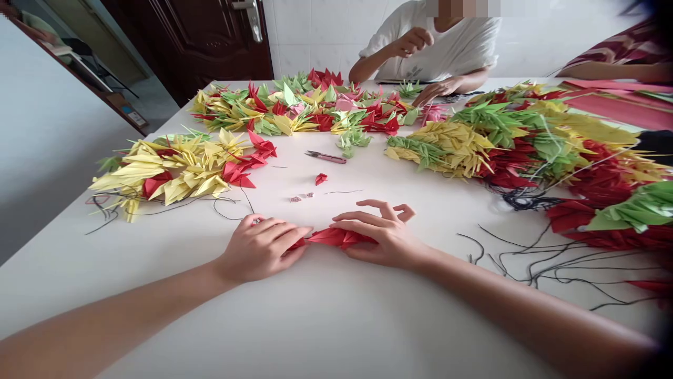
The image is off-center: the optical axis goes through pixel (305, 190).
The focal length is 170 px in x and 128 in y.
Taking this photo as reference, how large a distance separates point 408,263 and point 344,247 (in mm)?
83

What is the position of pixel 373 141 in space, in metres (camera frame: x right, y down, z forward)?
(0.184, -0.176, 0.449)

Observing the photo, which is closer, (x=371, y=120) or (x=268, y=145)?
(x=268, y=145)

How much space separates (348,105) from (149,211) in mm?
599

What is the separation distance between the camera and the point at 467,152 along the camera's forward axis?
1.002ft

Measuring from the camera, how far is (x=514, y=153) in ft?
1.040

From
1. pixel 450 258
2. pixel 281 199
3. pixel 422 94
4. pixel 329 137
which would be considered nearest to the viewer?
pixel 450 258

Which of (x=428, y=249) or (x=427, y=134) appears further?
(x=427, y=134)

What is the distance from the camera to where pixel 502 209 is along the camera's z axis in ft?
1.011

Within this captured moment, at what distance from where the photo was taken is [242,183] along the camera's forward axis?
35.1cm

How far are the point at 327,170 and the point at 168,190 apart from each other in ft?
1.034

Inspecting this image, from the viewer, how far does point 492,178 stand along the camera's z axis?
33.7 centimetres

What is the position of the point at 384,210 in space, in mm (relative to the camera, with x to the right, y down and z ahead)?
(113, 39, 237)

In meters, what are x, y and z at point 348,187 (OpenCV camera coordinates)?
(0.090, -0.007, 0.344)

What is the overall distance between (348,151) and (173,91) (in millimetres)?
1961

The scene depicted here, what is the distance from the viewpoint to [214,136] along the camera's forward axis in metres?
0.472

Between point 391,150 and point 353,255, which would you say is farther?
point 391,150

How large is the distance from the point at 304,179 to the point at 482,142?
1.086 feet

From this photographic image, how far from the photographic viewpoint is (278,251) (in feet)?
0.642

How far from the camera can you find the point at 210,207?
0.314 m

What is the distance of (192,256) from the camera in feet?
0.794

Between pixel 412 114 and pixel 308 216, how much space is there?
20.59 inches

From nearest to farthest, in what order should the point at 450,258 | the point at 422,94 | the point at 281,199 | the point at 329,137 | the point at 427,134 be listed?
the point at 450,258, the point at 281,199, the point at 427,134, the point at 329,137, the point at 422,94
